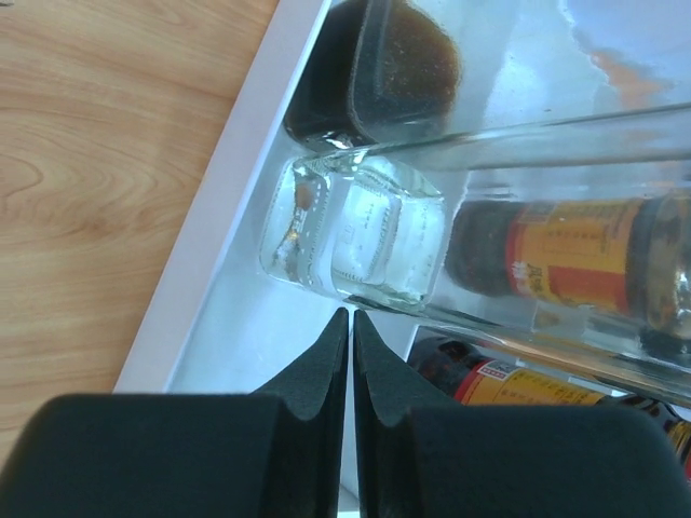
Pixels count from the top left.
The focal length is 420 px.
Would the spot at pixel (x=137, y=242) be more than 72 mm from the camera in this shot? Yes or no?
Yes

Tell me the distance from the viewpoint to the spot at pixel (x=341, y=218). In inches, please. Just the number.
6.4

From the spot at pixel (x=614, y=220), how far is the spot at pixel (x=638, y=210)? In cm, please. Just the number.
0.9

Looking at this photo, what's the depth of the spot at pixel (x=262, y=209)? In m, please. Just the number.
0.169

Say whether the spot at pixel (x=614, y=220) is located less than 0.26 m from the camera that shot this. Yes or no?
Yes

